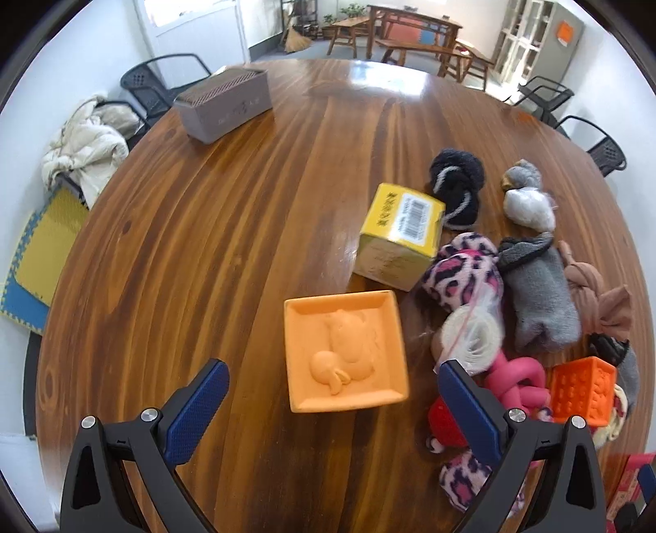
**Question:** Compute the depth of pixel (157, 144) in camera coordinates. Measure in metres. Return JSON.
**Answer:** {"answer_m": 0.256}

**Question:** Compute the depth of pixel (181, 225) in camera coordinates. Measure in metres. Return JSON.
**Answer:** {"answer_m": 0.199}

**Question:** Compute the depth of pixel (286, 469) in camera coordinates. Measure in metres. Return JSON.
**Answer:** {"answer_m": 0.132}

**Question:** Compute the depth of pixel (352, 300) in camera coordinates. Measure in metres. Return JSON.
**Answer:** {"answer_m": 0.129}

